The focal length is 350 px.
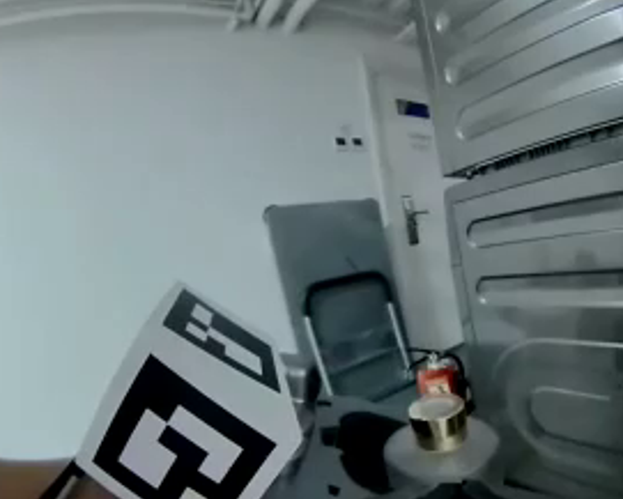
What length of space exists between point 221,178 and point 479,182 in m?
1.565

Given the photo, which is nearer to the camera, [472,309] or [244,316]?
[472,309]

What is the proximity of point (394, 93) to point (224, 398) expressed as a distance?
254.4cm

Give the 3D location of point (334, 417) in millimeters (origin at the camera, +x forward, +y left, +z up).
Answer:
(189, -8, -95)

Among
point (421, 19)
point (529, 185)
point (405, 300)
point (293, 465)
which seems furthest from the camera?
point (405, 300)

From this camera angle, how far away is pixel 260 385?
127 millimetres

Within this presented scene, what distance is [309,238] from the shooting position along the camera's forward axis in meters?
1.787

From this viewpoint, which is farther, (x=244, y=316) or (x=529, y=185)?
(x=244, y=316)

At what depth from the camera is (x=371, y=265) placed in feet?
6.178

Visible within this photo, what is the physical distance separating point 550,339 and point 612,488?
25.4cm

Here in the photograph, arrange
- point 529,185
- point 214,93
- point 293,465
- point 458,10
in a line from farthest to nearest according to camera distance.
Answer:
point 214,93 > point 458,10 > point 529,185 > point 293,465

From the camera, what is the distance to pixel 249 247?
1860 mm

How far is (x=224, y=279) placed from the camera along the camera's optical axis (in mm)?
1790

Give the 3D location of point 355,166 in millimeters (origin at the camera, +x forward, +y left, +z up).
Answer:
(2149, -246, 504)

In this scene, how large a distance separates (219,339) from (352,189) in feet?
6.679

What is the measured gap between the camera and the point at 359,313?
182.0cm

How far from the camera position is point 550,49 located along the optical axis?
1.135ft

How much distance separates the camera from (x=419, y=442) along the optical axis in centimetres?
15.3

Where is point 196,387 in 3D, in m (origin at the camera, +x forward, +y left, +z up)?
(0.108, 0.037, -0.041)

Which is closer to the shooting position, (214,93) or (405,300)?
(214,93)

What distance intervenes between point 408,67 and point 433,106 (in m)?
2.195

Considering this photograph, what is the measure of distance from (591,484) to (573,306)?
290 millimetres

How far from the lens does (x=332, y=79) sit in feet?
7.104
